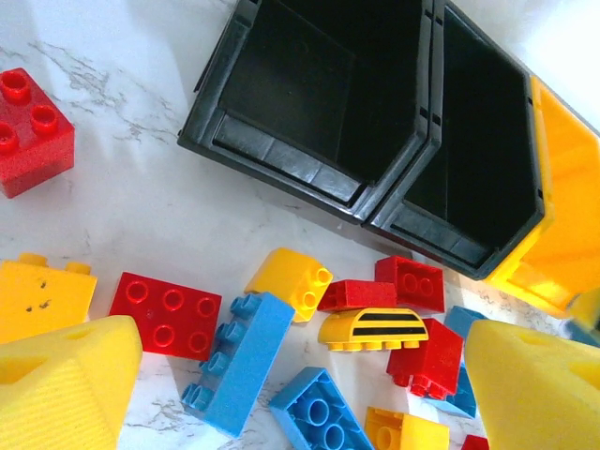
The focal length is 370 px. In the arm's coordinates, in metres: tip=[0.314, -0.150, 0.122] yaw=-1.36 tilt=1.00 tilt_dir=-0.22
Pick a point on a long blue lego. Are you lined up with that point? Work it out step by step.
Long blue lego: at (239, 361)
Spot straight below the gripper: (196, 344)
Offset right in the picture ~ 0.018 m
Offset up in the picture ~ -0.007 m
Picture right, in the arm's axes = (cos(yaw), sin(yaw)) = (cos(-1.36), sin(-1.36)) = (0.209, -0.978)
Picture up, in the arm's axes = (-sin(yaw), cos(yaw)) = (0.978, 0.209)
Move = offset right * picture right + offset up * picture up = 0.018 * (0.209, -0.978) + (-0.007) * (0.978, 0.209) = (-0.003, -0.019) m
Target = tip + move = (0.314, -0.150) + (-0.003, -0.019) = (0.311, -0.169) m
Distance to move = sqrt((-0.003)**2 + (-0.019)**2) = 0.019 m
Lined up (within 0.02 m)? 0.019 < 0.02, so yes
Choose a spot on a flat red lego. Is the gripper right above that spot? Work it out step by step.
Flat red lego: at (167, 315)
Spot straight below the gripper: (196, 344)
Offset right in the picture ~ -0.014 m
Offset up in the picture ~ 0.012 m
Picture right, in the arm's axes = (cos(yaw), sin(yaw)) = (cos(-1.36), sin(-1.36)) = (0.209, -0.978)
Picture up, in the arm's axes = (-sin(yaw), cos(yaw)) = (0.978, 0.209)
Move = offset right * picture right + offset up * picture up = -0.014 * (0.209, -0.978) + 0.012 * (0.978, 0.209) = (0.009, 0.016) m
Target = tip + move = (0.314, -0.150) + (0.009, 0.016) = (0.323, -0.134) m
Distance to move = sqrt(0.009**2 + 0.016**2) = 0.018 m
Lined up (within 0.02 m)? 0.018 < 0.02, so yes
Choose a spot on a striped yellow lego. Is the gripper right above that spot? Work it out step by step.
Striped yellow lego: at (373, 328)
Spot straight below the gripper: (196, 344)
Offset right in the picture ~ 0.100 m
Offset up in the picture ~ 0.011 m
Picture right, in the arm's axes = (cos(yaw), sin(yaw)) = (cos(-1.36), sin(-1.36)) = (0.209, -0.978)
Picture up, in the arm's axes = (-sin(yaw), cos(yaw)) = (0.978, 0.209)
Move = offset right * picture right + offset up * picture up = 0.100 * (0.209, -0.978) + 0.011 * (0.978, 0.209) = (0.032, -0.096) m
Target = tip + move = (0.314, -0.150) + (0.032, -0.096) = (0.346, -0.246) m
Distance to move = sqrt(0.032**2 + (-0.096)**2) = 0.101 m
Lined up (within 0.02 m)? 0.101 >= 0.02, so no
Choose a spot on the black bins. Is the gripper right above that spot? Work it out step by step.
Black bins: at (318, 84)
Spot straight below the gripper: (196, 344)
Offset right in the picture ~ 0.080 m
Offset up in the picture ~ 0.194 m
Picture right, in the arm's axes = (cos(yaw), sin(yaw)) = (cos(-1.36), sin(-1.36)) = (0.209, -0.978)
Picture up, in the arm's axes = (-sin(yaw), cos(yaw)) = (0.978, 0.209)
Move = offset right * picture right + offset up * picture up = 0.080 * (0.209, -0.978) + 0.194 * (0.978, 0.209) = (0.206, -0.038) m
Target = tip + move = (0.314, -0.150) + (0.206, -0.038) = (0.520, -0.188) m
Distance to move = sqrt(0.206**2 + (-0.038)**2) = 0.209 m
Lined up (within 0.02 m)? 0.209 >= 0.02, so no
